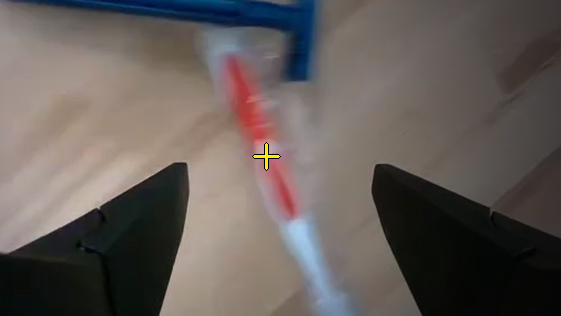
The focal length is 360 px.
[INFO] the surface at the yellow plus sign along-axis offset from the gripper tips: 4 centimetres.
